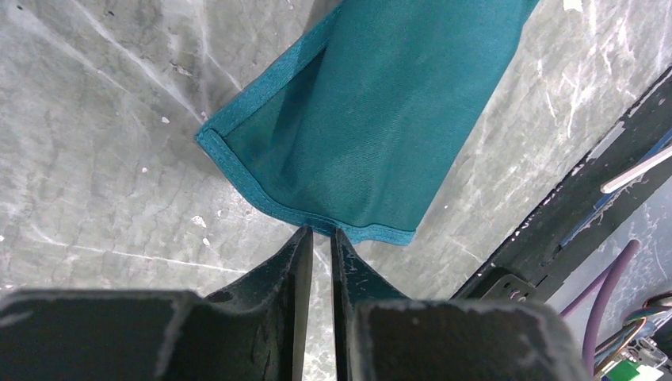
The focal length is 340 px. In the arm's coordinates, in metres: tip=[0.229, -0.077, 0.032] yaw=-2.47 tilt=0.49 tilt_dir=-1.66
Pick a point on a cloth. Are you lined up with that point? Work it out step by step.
Cloth: pixel (334, 140)
Going straight down, the gripper lands at: (302, 198)
Gap right in the image ≈ 0.006 m
Gap up in the image ≈ 0.041 m
Image right, in the arm's axes = (cos(yaw), sin(yaw)) = (cos(-2.47), sin(-2.47)) = (-0.783, -0.622)
Image up, in the arm's axes = (-sin(yaw), cos(yaw)) = (0.622, -0.783)
Move = gap right × image right + gap up × image up = 0.006 × (-0.783, -0.622) + 0.041 × (0.622, -0.783) = (0.021, -0.036) m
Goal = tip + move = (0.229, -0.077) + (0.021, -0.036) = (0.250, -0.113) m
Length of the move = √(0.021² + (-0.036)²) = 0.042 m
Lined up (within 0.02 m)? 0.042 ≥ 0.02, so no
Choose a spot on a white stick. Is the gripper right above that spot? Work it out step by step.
White stick: pixel (663, 155)
Going straight down, the gripper lands at: (302, 198)
Gap right in the image ≈ 0.287 m
Gap up in the image ≈ -0.015 m (measured in the arm's xy plane; from this camera angle, the point appears above the landing spot)
Image right, in the arm's axes = (cos(yaw), sin(yaw)) = (cos(-2.47), sin(-2.47)) = (-0.783, -0.622)
Image up, in the arm's axes = (-sin(yaw), cos(yaw)) = (0.622, -0.783)
Move = gap right × image right + gap up × image up = 0.287 × (-0.783, -0.622) + (-0.015) × (0.622, -0.783) = (-0.234, -0.167) m
Goal = tip + move = (0.229, -0.077) + (-0.234, -0.167) = (-0.005, -0.244) m
Length of the move = √((-0.234)² + (-0.167)²) = 0.287 m
Lined up (within 0.02 m)? 0.287 ≥ 0.02, so no
